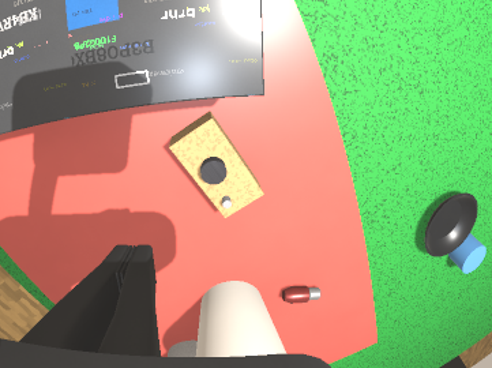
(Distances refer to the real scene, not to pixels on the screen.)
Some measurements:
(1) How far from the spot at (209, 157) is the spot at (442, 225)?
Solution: About 25 centimeters
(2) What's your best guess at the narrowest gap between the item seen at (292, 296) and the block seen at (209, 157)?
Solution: About 11 centimeters
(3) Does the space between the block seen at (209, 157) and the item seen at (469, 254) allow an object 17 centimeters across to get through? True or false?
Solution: True
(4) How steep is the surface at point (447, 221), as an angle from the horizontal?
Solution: About 0 deg
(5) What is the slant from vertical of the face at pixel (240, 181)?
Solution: About 90 deg
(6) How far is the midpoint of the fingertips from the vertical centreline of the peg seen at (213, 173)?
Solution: About 4 centimeters
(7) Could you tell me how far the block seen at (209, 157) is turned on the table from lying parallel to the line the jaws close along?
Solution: About 57 deg
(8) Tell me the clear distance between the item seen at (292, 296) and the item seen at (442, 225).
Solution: About 12 centimeters
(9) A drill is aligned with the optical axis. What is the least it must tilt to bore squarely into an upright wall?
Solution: About 63 deg
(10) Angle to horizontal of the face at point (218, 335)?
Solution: About 83 deg
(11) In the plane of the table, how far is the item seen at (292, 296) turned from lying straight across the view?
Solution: About 6 deg
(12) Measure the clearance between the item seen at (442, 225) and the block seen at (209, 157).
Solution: About 17 centimeters
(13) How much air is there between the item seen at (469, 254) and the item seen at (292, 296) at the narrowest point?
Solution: About 17 centimeters
